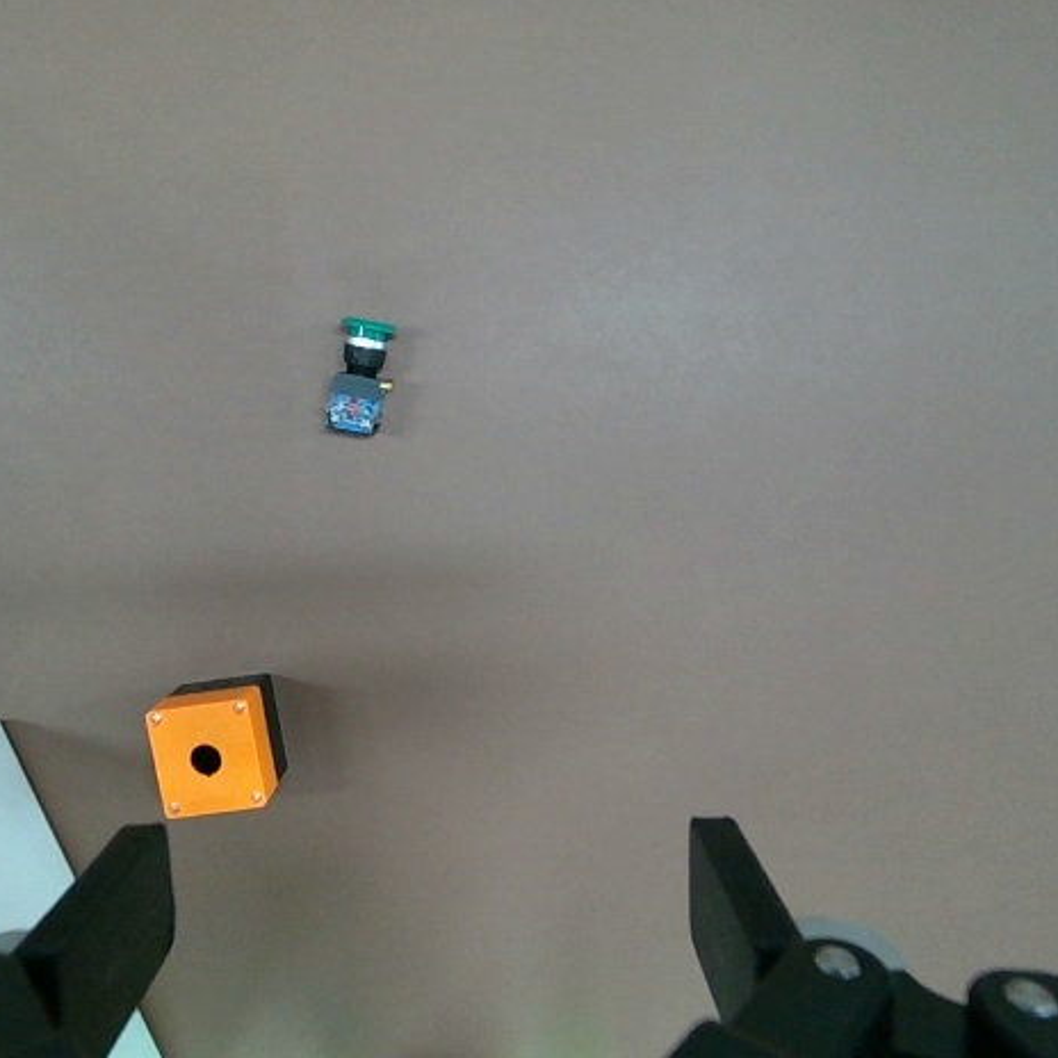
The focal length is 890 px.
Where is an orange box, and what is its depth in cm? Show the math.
Location: (217, 744)
Edges: (152, 759), (280, 735)
Apparent span = √((280 - 152)² + (759 - 735)²) = 130 px
Real span ≈ 8.8 cm
Depth = focal length × real span / apparent span = 890 × 8.8 / 130 = 60.2 cm
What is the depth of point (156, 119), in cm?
61.5
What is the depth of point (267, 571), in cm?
65.3
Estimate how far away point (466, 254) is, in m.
0.622
